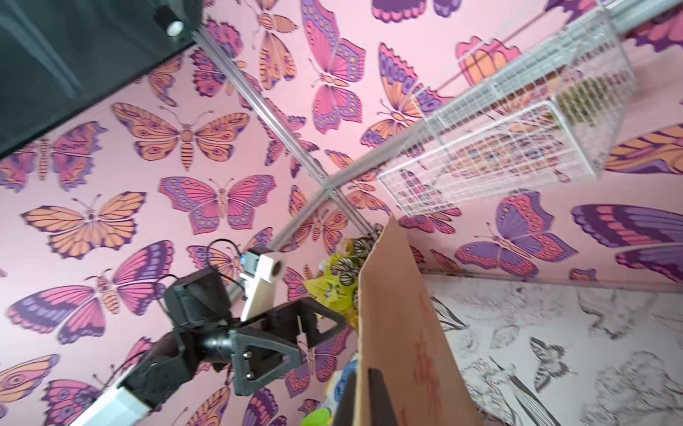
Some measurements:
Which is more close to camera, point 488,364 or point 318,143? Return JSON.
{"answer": "point 488,364"}

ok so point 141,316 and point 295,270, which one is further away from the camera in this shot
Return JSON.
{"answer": "point 295,270"}

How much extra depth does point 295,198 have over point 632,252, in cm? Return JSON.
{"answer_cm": 51.3}

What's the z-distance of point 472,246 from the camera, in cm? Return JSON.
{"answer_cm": 70.9}

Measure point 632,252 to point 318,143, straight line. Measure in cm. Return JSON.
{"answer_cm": 73.5}

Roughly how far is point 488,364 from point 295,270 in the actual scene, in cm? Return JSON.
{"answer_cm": 58.2}

